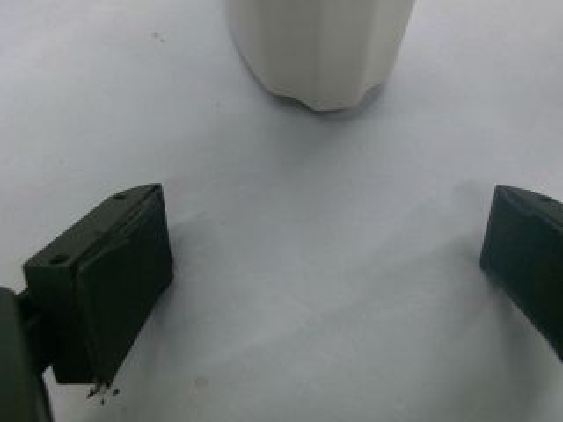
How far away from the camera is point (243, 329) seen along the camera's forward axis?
9.6cm

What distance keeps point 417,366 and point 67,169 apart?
11.1cm

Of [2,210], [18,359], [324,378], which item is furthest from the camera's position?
[2,210]

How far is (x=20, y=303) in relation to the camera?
6.5 cm

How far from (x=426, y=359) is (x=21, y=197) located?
118 mm

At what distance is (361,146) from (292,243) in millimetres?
37

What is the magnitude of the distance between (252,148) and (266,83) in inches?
0.82

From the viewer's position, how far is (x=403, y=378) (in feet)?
0.293

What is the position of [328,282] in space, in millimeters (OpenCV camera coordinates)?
(12, 19, 99)

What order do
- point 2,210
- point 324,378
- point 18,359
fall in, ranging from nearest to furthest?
1. point 18,359
2. point 324,378
3. point 2,210

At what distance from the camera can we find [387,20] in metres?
0.095

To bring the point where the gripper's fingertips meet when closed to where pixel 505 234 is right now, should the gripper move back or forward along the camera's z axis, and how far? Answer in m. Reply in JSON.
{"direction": "back", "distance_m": 0.031}

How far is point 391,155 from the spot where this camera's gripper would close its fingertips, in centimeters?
2.6

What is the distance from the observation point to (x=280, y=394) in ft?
0.293

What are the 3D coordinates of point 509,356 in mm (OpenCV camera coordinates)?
(56, 36, 90)

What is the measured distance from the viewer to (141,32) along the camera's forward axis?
137 mm

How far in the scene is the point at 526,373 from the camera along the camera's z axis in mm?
88

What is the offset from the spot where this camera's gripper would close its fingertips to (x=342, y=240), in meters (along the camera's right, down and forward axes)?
(0.000, 0.006, -0.007)

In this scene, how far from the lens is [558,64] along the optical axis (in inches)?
5.00

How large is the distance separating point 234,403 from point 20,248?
0.071 meters

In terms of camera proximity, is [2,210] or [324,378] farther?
[2,210]

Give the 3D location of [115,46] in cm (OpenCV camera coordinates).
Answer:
(-5.7, -5.7, 13.5)

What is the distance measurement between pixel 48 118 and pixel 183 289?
72 mm

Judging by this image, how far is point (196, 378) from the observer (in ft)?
0.300

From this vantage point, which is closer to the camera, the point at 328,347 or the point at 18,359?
the point at 18,359

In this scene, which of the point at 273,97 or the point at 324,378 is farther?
the point at 273,97

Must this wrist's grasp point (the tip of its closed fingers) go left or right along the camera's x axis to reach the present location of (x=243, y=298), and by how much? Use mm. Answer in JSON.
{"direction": "left", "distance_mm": 26}
